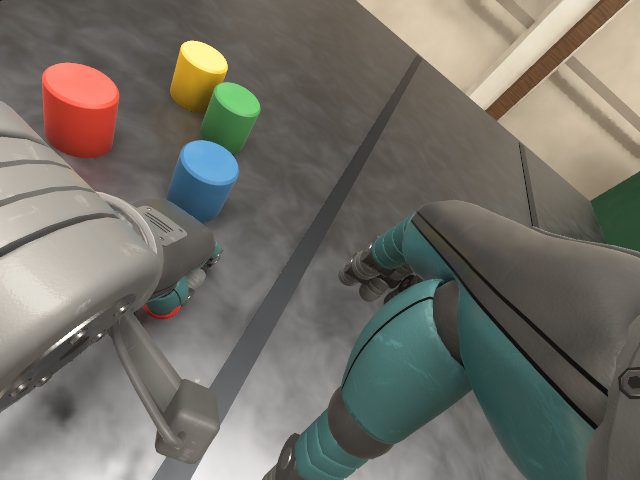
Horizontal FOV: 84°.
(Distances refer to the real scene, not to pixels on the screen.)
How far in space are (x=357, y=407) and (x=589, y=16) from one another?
338.0 cm

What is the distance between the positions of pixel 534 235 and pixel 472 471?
0.427 metres

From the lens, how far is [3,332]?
73 millimetres

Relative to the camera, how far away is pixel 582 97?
3.181 meters

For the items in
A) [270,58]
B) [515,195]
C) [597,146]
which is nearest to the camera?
[270,58]

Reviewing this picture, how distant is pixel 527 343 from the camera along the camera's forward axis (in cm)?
5.9

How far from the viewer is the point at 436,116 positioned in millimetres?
978

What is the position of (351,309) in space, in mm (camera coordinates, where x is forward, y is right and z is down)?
(436, 39, 86)

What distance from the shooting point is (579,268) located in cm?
6.1

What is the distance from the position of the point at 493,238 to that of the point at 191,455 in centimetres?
12.6

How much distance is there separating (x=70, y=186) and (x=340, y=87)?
74.6 cm

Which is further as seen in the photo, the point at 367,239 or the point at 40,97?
the point at 367,239

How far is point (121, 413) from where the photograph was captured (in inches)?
10.42

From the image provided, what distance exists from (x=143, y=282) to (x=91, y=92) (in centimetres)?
30.7

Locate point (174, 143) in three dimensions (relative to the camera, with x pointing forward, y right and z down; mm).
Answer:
(437, -180, -119)

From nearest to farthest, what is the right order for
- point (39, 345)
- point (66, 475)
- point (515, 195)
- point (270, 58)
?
point (39, 345) < point (66, 475) < point (270, 58) < point (515, 195)

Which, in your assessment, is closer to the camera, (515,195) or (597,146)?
(515,195)

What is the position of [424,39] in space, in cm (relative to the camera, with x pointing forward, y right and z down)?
(332.4, 98.3, -188.7)

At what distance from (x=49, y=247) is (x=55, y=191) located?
2.0cm

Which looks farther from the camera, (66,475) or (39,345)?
(66,475)

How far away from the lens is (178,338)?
31.4 cm

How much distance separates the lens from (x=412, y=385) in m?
0.086

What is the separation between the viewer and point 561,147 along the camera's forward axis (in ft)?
11.430
